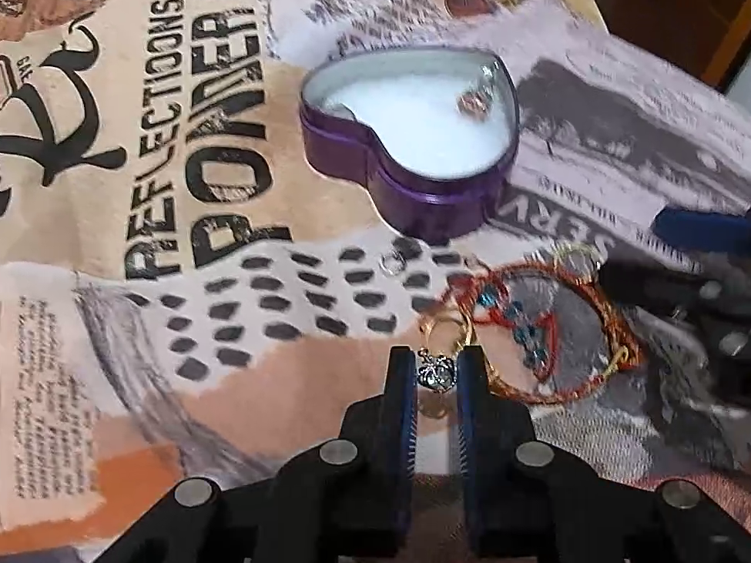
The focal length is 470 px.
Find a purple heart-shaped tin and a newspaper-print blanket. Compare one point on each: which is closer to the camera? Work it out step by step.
Purple heart-shaped tin: pixel (423, 123), depth ≈ 20.3 cm
Newspaper-print blanket: pixel (132, 293), depth ≈ 14.1 cm
Compare the depths: 14.1 < 20.3
Answer: newspaper-print blanket
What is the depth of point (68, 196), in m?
0.156
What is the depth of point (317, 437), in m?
0.119
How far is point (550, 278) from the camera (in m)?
0.182
